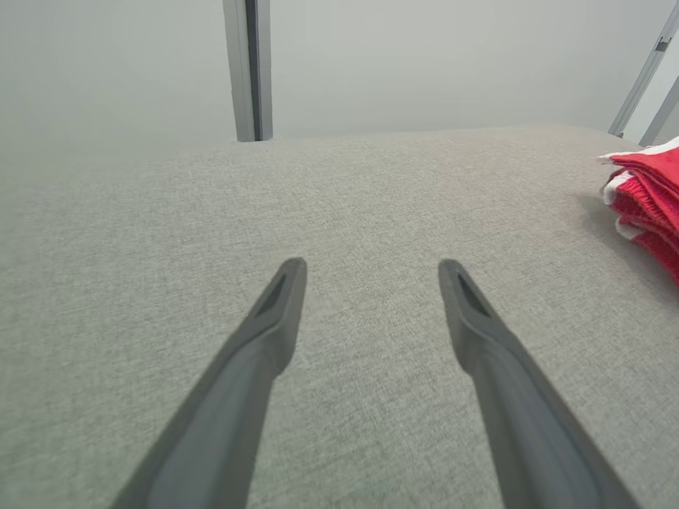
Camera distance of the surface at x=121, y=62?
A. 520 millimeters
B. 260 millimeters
A
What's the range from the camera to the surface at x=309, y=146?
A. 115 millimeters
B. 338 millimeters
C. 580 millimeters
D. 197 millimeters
B
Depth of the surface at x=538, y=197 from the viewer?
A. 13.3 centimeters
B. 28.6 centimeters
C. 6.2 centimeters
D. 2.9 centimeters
B
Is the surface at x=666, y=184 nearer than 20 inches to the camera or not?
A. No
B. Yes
B
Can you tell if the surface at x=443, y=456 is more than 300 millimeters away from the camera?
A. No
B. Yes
A
